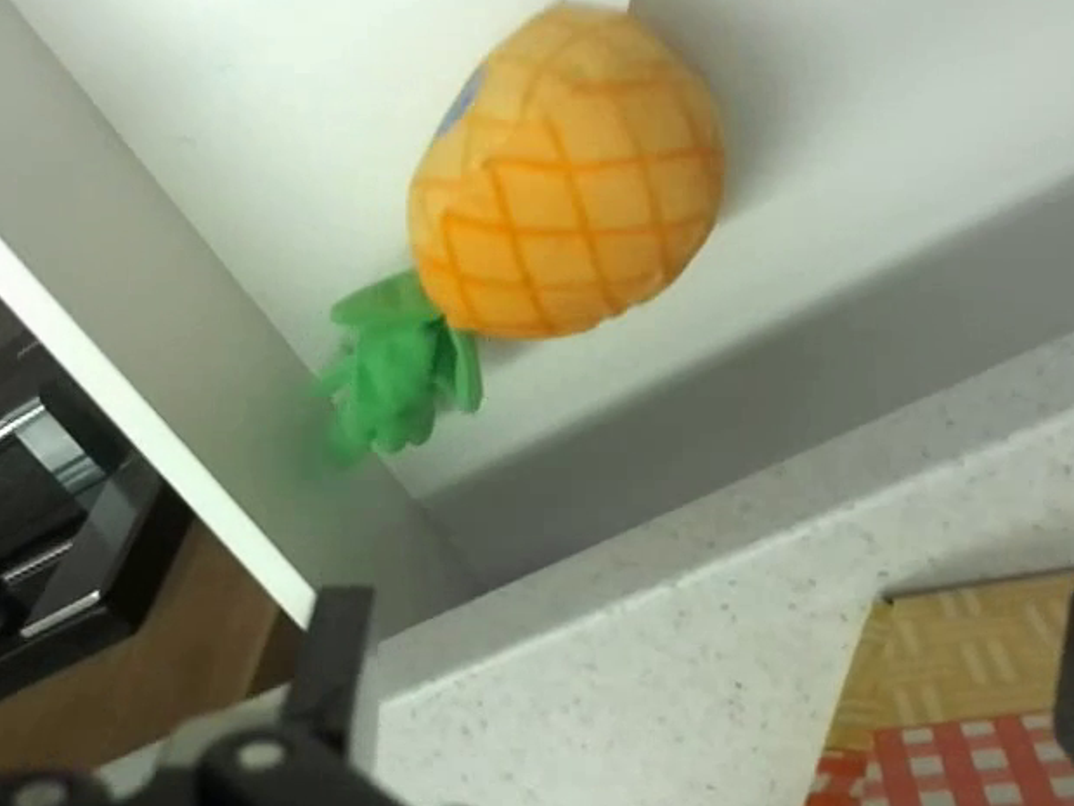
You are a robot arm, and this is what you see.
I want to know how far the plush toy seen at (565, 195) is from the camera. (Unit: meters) 0.313m
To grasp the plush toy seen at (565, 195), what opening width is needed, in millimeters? 61mm
